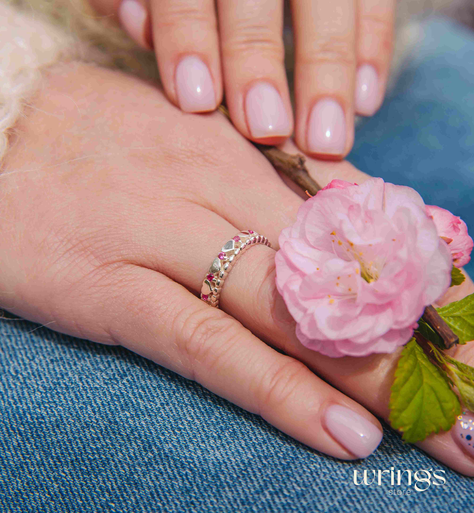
From the look of it, the pink cherry blossom near 361,267 is 0.117 metres from the camera.
The physical width of the pink cherry blossom near 361,267 comes out to 0.034 metres.
From the viewpoint of this photo, the silver ring near 227,263 is 0.142 metres away.
From the lens, the green leaf near 420,397 is about 0.116 metres away.
